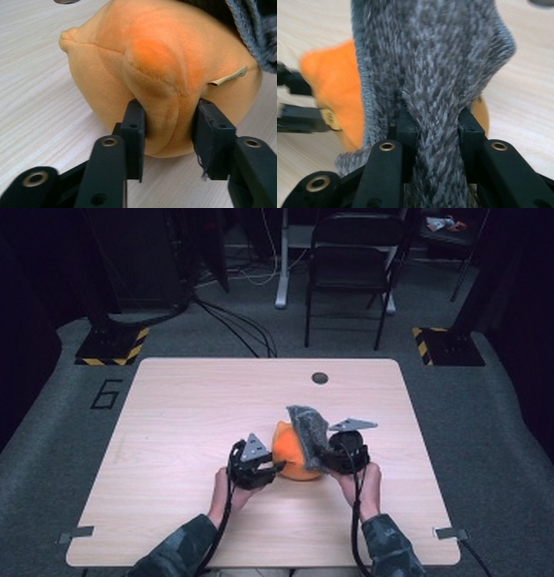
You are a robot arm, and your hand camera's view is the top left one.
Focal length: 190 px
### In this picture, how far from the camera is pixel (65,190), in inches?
2.5 in

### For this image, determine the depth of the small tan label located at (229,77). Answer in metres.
0.090 m

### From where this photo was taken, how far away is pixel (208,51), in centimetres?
9.8 cm

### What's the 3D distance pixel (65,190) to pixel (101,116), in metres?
0.065 m

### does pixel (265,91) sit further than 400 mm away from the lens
no

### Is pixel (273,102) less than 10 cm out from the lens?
no

